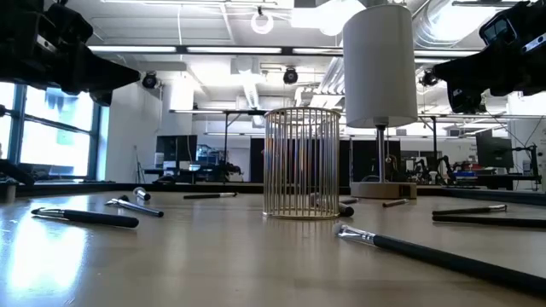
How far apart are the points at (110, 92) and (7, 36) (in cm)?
14.0
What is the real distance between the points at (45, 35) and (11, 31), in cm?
9.4
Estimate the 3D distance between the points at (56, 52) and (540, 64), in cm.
55.6
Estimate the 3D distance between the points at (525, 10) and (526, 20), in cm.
4.7
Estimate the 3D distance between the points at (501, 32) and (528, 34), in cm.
3.2
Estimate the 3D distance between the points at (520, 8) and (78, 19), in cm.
58.7
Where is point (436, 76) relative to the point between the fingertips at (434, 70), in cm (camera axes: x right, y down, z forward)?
0.3, 0.8, 0.1
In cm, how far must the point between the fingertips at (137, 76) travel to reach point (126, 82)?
1.7
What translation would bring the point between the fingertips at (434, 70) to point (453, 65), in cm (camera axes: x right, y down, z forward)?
1.9, -0.4, -1.0
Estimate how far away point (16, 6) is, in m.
0.373
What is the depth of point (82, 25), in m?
0.400
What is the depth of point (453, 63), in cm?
36.9
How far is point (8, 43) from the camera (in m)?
0.362
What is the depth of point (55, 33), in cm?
36.8
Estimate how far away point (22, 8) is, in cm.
37.9
